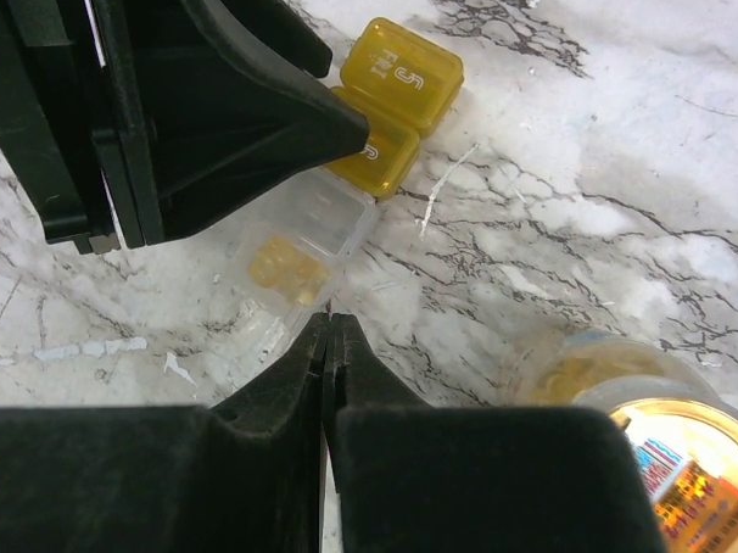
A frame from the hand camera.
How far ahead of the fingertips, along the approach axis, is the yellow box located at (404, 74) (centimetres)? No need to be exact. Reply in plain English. Looking down the gripper's axis, the fingertips are behind the yellow box located at (404, 74) by 8 cm.
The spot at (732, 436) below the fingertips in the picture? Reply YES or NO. YES.
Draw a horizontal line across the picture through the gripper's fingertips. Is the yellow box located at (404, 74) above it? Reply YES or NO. YES.
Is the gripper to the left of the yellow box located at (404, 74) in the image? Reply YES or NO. YES
